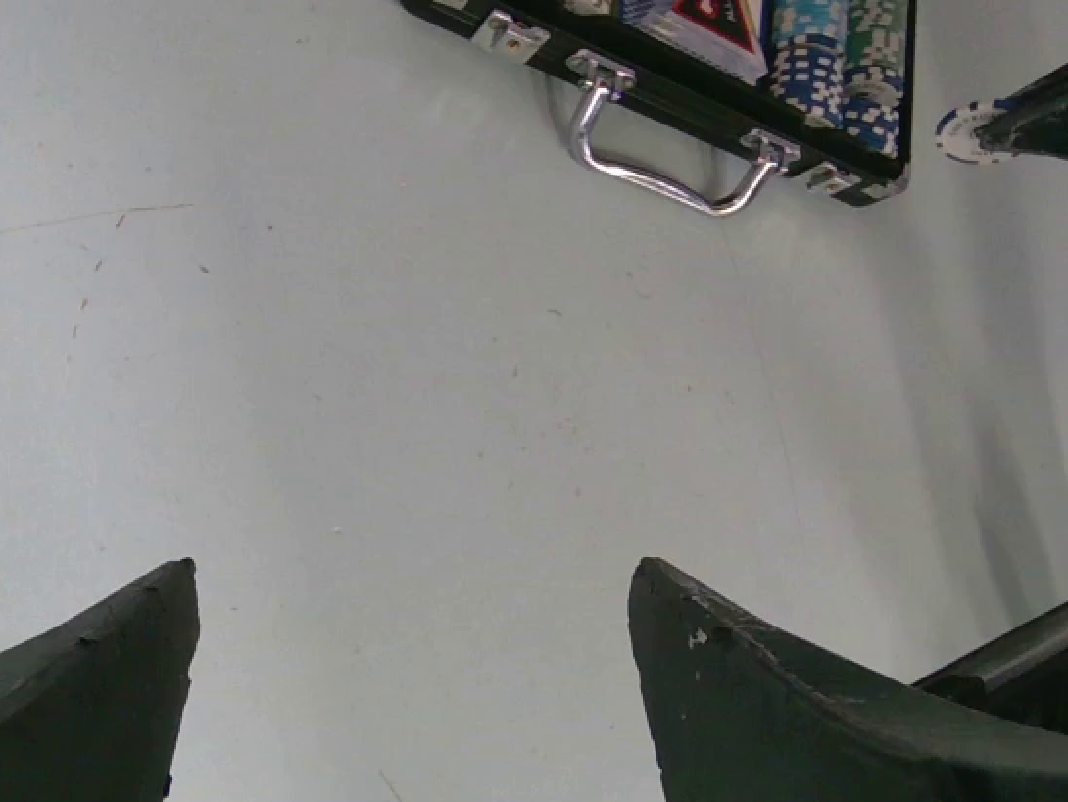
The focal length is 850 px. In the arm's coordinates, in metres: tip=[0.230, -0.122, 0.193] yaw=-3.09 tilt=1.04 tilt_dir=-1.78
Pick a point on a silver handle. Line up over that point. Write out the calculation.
Silver handle: at (606, 79)
Where the gripper would land: (218, 575)
Offset right in the image ≈ 0.162 m
Offset up in the image ≈ 0.221 m
Image right, in the arm's axes = (cos(yaw), sin(yaw)) = (cos(-3.09), sin(-3.09)) = (-0.999, -0.052)
Image up, in the arm's axes = (-sin(yaw), cos(yaw)) = (0.052, -0.999)
Move = offset right · image right + offset up · image up = 0.162 · (-0.999, -0.052) + 0.221 · (0.052, -0.999) = (-0.150, -0.229) m
New position = tip + move = (0.230, -0.122) + (-0.150, -0.229) = (0.080, -0.351) m
Distance to move = √((-0.150)² + (-0.229)²) = 0.274 m
Already lined up (within 0.02 m)? 0.274 ≥ 0.02, so no
